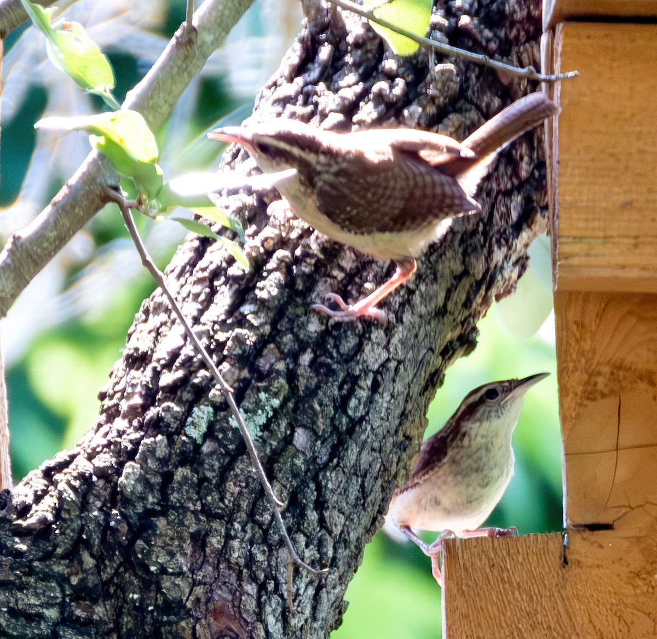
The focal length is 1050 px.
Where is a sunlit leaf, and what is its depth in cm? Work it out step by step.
Position in the image: (119, 144)
Endpoints: (45, 118), (161, 175)
Span in the image = sqrt((161 - 45)^2 + (175 - 118)^2) = 129 px
Real span ≈ 4.3 cm
Depth = focal length * real span / span in the image = 1050 * 4.3 / 129 = 35.0 cm
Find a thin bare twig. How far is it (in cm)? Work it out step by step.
Position in the image: (213, 371)
Endpoints: (108, 187), (316, 576)
Span in the image = sqrt((316 - 108)^2 + (576 - 187)^2) = 441 px
Real span ≈ 16.8 cm
Depth = focal length * real span / span in the image = 1050 * 16.8 / 441 = 40.0 cm
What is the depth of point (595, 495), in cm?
48.2
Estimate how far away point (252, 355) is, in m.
0.510
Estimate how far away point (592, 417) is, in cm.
48.5
